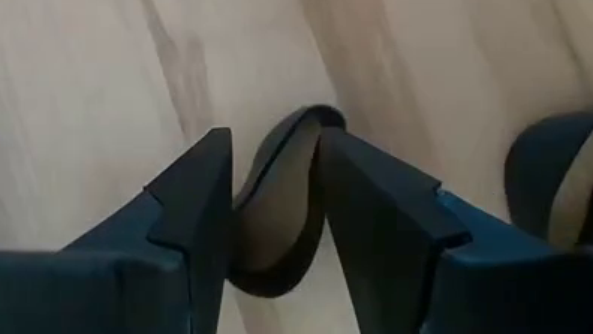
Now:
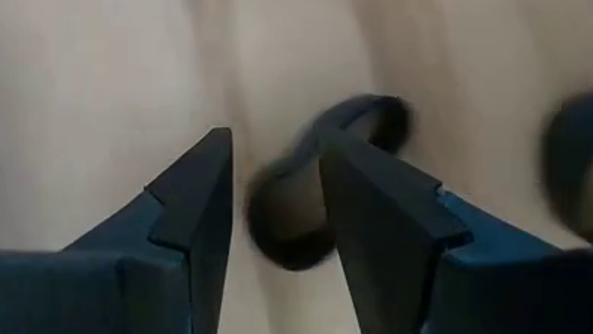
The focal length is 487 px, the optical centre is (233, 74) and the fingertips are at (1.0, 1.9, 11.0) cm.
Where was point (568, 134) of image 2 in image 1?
[530, 158]
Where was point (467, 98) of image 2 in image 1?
[432, 127]
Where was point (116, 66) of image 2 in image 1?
[89, 114]
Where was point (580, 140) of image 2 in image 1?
[541, 164]
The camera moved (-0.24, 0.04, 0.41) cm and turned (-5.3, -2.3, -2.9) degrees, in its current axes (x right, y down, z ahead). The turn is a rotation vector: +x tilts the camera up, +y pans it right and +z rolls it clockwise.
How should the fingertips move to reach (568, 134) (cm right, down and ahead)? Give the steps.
Match in image 1: (530, 158)
Lens distortion: small
With the camera's turn undone = (530, 158) rotated by (5.3, 2.3, 2.9) degrees = (550, 129)
Disparity in x = 550 - 568 = -18 px
Pixels from centre = 550 - 233 = 317 px
Depth = (focal length × move right - pixels from centre × move ahead) / disparity = (487 × (-0.24) - 317 × 0.41) / (-18) = (-116.88 - 129.97) / (-18) = -246.85 / (-18) = 13.7 cm
Right of the camera ≈ 9.6 cm
Down from the camera ≈ 1.7 cm
Offset = (right, down, depth) - fingertips = (9.6, 1.7, 13.7) - (1.0, 1.9, 11.0) = (8.6, -0.2, 2.7) cm
Between the fingers? no
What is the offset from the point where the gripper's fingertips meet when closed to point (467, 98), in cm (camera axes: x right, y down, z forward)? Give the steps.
Match in image 1: (432, 127)
Lens distortion: small
With the camera's turn undone = (432, 127) rotated by (5.3, 2.3, 2.9) degrees = (452, 93)
Disparity in x = 452 - 467 = -15 px
Pixels from centre = 452 - 233 = 219 px
Depth = (focal length × move right - pixels from centre × move ahead) / disparity = (487 × (-0.24) - 219 × 0.41) / (-15) = (-116.88 - 89.79) / (-15) = -206.67 / (-15) = 13.8 cm
Right of the camera = (x - centre x) × depth / focal length = (467 - 233) × 13.8 / 487 = 6.6 cm
Down from the camera = (y - centre y) × depth / focal length = (98 - 74) × 13.8 / 487 = 0.7 cm
Offset = (right, down, depth) - fingertips = (6.6, 0.7, 13.8) - (1.0, 1.9, 11.0) = (5.6, -1.2, 2.8) cm
Between the fingers? no
